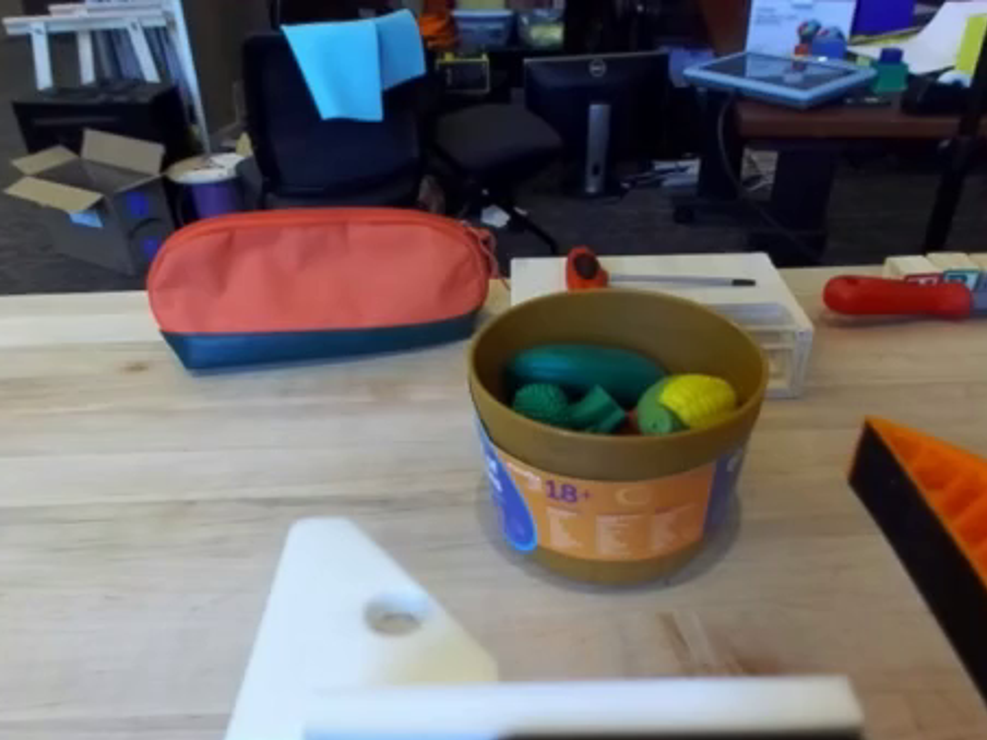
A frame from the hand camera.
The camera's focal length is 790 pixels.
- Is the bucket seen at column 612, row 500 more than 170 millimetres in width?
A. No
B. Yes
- A
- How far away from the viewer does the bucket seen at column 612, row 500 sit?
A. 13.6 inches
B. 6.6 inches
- A
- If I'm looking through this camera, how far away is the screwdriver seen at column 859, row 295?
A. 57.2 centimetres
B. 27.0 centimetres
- A
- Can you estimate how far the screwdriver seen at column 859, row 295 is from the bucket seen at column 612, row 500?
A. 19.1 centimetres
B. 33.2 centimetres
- B
